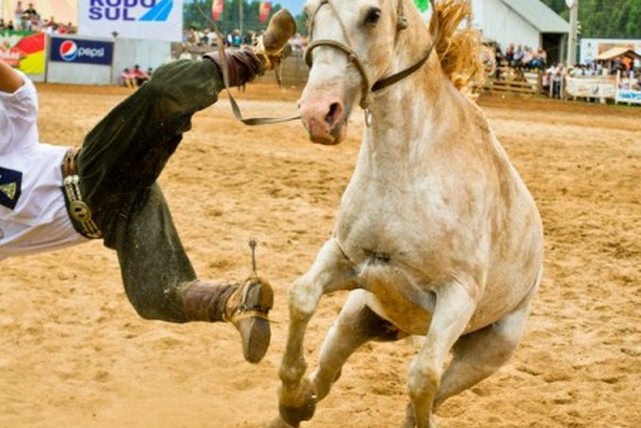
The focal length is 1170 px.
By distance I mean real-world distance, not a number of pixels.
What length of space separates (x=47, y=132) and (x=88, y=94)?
1310 cm

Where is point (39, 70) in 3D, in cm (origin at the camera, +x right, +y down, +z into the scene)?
(-961, -490, 3913)

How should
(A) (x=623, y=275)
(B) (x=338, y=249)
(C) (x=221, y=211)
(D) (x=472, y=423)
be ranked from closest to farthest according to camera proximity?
(B) (x=338, y=249), (D) (x=472, y=423), (A) (x=623, y=275), (C) (x=221, y=211)

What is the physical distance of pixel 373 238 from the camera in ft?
16.7

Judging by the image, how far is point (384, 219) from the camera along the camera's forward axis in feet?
16.6

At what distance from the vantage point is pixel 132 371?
769cm

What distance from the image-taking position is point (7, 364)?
25.2 ft

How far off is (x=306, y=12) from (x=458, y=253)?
1.23 metres

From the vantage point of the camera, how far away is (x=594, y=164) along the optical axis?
59.8 feet

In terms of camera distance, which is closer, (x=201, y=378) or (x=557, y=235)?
(x=201, y=378)

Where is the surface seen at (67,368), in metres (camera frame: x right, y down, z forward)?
(-1.68, 1.03, 7.67)

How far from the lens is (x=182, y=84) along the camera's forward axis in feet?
17.7

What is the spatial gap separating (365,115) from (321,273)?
72 centimetres

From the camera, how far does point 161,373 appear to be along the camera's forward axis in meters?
7.68

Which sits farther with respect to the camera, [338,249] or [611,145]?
[611,145]

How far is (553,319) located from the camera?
927 cm

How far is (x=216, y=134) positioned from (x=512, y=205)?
16.3 m

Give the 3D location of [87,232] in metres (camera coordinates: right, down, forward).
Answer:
(-1.15, 0.09, 5.70)

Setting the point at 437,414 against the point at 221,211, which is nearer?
the point at 437,414

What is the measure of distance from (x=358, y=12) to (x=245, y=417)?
120 inches

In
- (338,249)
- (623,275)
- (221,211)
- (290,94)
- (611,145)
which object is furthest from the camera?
(290,94)

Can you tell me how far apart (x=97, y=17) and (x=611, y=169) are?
1090 inches

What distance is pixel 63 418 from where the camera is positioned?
673 cm
